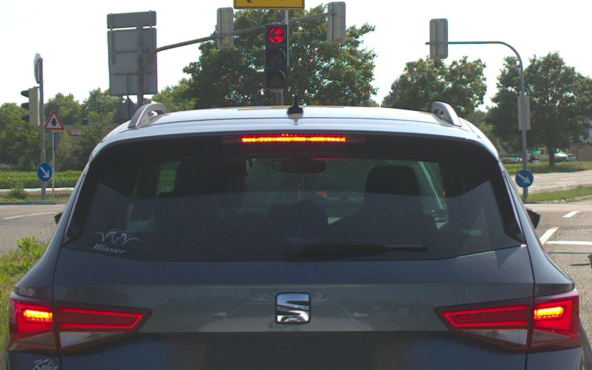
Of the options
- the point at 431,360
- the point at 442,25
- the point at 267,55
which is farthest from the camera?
the point at 267,55

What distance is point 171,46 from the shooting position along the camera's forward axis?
171 ft

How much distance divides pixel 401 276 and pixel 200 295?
0.53 metres

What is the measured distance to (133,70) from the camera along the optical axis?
52946 mm

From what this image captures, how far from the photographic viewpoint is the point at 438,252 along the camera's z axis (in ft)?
12.9

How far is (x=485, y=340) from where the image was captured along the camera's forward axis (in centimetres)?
395

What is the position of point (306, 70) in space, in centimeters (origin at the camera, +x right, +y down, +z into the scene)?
(48, -498, 6664)

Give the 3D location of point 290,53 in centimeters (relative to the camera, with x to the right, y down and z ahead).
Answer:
(-24, -575, 6718)

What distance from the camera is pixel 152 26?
2045 inches

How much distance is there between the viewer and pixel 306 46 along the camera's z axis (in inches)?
2657

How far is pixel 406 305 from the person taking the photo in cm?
395

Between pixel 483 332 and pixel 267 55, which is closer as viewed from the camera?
pixel 483 332

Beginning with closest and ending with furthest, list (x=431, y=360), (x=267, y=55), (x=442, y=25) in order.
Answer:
(x=431, y=360)
(x=442, y=25)
(x=267, y=55)

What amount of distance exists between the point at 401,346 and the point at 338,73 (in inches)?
2695

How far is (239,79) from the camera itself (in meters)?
69.9

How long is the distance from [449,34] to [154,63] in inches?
396

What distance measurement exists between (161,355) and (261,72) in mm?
63107

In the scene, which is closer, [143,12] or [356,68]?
[143,12]

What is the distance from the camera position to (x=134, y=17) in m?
52.8

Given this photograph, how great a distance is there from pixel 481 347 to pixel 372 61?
66499mm

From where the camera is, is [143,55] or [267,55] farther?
[267,55]

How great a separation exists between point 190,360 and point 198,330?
3.7 inches

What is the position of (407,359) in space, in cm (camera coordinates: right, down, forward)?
(29, 45, 397)
